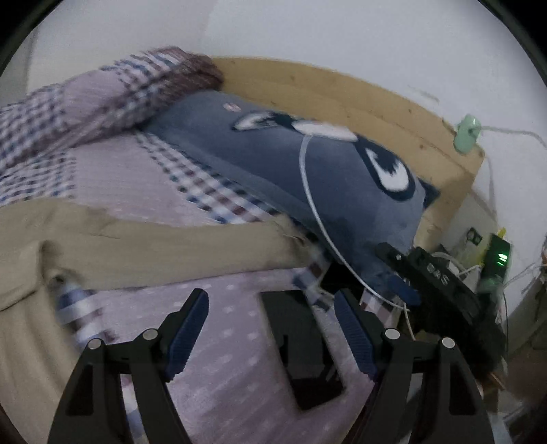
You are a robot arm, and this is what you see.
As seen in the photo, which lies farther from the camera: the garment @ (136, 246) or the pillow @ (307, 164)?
The pillow.
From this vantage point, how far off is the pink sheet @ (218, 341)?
21.2 cm.
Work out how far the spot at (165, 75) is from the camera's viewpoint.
55.0 cm.
